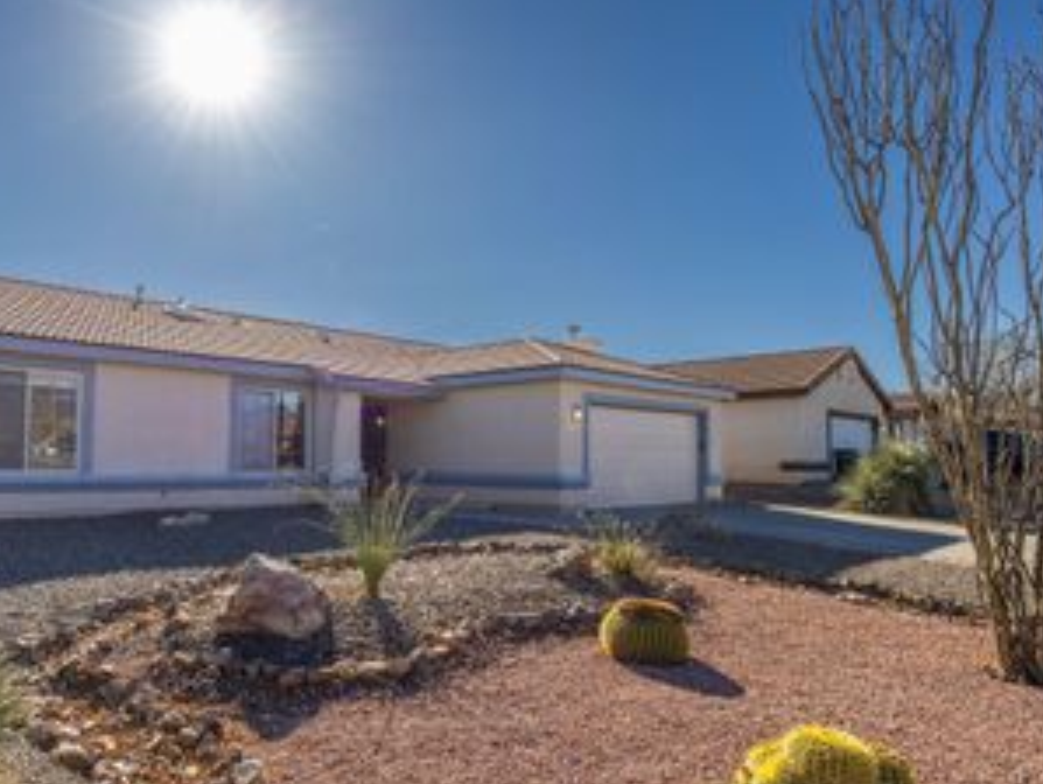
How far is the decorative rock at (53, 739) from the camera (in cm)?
432.0
